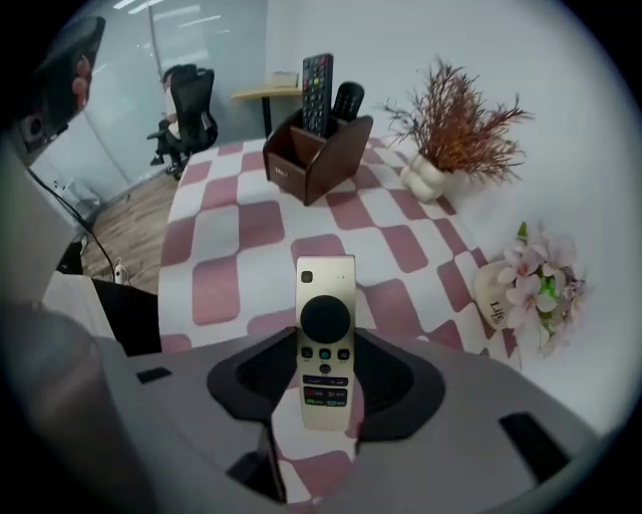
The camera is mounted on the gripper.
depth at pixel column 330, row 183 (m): 0.246
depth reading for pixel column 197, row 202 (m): 0.212
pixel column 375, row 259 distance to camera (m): 0.213
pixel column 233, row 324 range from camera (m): 0.147
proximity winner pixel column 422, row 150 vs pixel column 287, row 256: pixel column 287, row 256
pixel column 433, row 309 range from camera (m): 0.191
